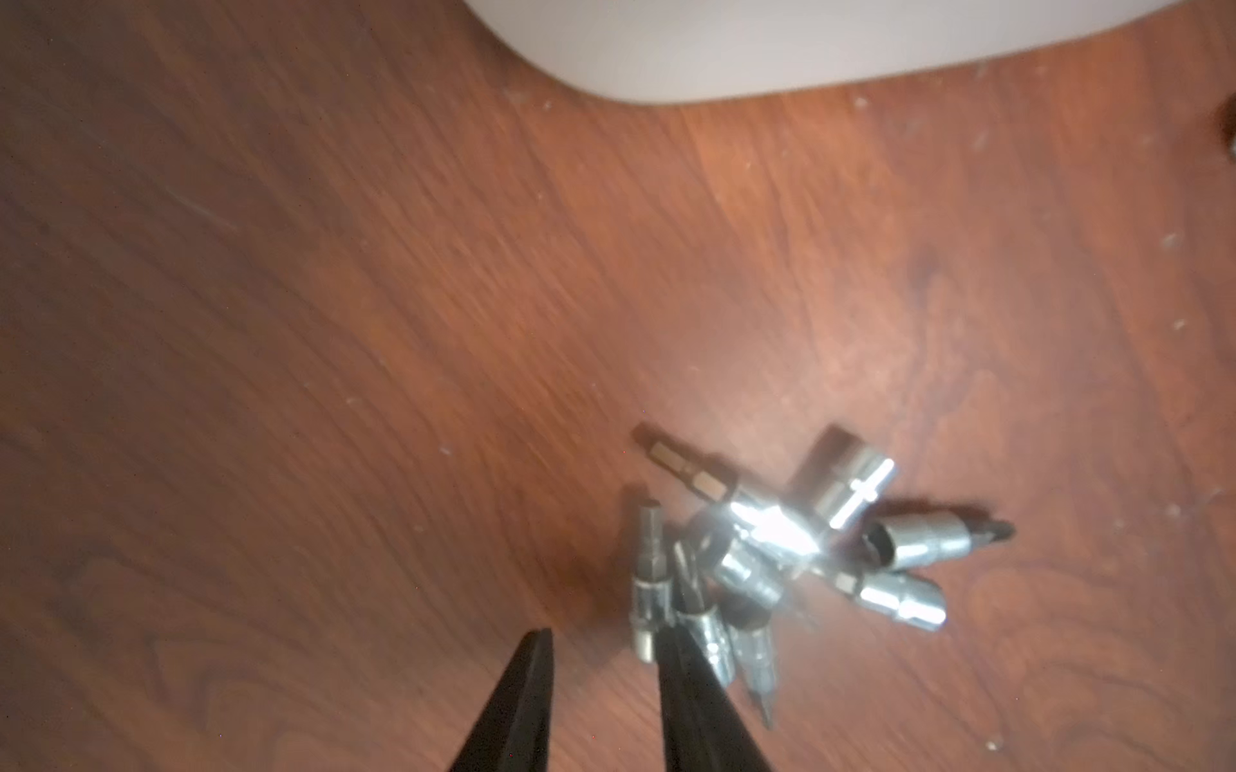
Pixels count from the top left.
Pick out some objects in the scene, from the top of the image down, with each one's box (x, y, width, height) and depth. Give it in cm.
- white plastic object: [466, 0, 708, 103], 7.7 cm
- silver socket bit: [809, 438, 87, 113], 9.5 cm
- silver socket bit: [648, 439, 173, 134], 9.6 cm
- silver socket bit: [630, 500, 43, 164], 10.1 cm
- silver socket bit: [863, 511, 152, 60], 9.7 cm
- silver socket bit: [696, 522, 91, 87], 9.7 cm
- silver socket bit: [672, 540, 64, 147], 10.0 cm
- silver socket bit: [812, 564, 135, 68], 9.9 cm
- silver metal socket: [630, 578, 44, 86], 10.1 cm
- silver socket bit: [725, 601, 53, 129], 10.2 cm
- silver metal socket: [676, 605, 60, 82], 10.0 cm
- silver metal socket: [729, 625, 49, 69], 10.4 cm

